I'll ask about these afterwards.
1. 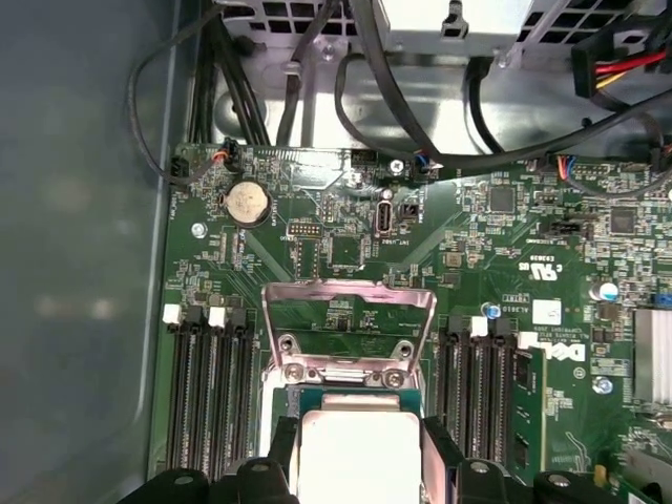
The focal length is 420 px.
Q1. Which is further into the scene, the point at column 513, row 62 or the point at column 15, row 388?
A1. the point at column 513, row 62

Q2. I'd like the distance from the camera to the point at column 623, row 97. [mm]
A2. 206 mm

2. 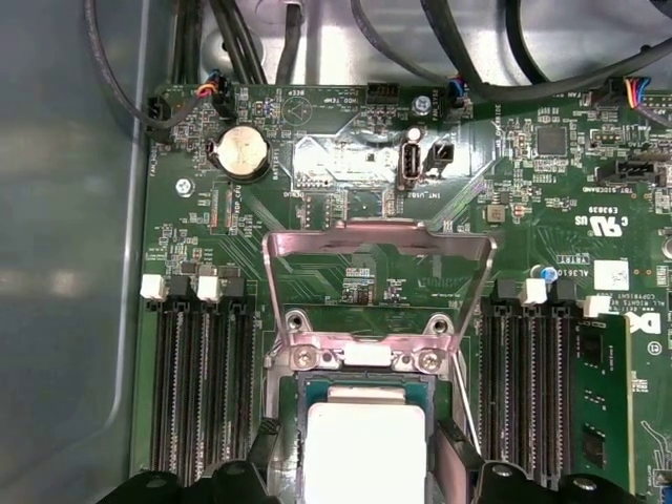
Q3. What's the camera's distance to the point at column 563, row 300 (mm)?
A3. 143 mm

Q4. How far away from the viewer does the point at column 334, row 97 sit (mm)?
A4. 169 mm

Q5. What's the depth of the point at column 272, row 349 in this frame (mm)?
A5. 159 mm

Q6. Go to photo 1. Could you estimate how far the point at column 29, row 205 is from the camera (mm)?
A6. 116 mm

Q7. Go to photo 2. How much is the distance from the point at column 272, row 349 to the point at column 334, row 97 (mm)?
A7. 104 mm

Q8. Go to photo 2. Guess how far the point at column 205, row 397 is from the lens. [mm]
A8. 158 mm

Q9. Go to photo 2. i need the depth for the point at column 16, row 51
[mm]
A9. 103 mm

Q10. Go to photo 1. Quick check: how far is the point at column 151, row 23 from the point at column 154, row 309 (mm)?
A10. 129 mm

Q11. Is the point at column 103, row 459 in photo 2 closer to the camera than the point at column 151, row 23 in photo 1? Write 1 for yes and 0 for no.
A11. 1

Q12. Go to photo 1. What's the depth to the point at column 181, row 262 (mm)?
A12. 202 mm

